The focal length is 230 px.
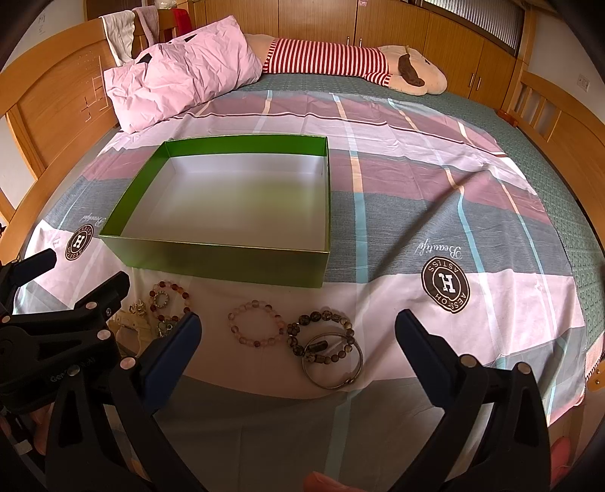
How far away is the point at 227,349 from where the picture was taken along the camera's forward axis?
0.702ft

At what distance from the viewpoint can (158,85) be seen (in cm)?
48.1

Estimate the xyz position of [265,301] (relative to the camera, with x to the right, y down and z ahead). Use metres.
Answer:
(-0.036, 0.059, 0.246)

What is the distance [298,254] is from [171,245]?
0.124 meters

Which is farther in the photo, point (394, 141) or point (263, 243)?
point (394, 141)

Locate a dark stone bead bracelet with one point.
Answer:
(321,335)

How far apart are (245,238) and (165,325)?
0.483 ft

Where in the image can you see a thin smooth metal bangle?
(333,362)

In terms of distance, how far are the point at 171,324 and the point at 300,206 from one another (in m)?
0.227

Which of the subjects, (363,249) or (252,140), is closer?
(363,249)

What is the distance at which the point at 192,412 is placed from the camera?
171 mm

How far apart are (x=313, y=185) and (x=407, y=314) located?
11.32 inches

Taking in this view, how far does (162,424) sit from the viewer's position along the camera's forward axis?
0.156 meters

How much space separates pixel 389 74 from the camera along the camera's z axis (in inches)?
27.91

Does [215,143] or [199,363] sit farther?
[215,143]

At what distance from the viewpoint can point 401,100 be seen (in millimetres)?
656

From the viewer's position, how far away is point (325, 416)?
0.176 metres

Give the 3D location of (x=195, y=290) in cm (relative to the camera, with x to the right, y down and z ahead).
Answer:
(-12.1, 5.1, 25.1)

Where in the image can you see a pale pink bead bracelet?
(255, 328)

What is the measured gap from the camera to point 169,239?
29.1 centimetres
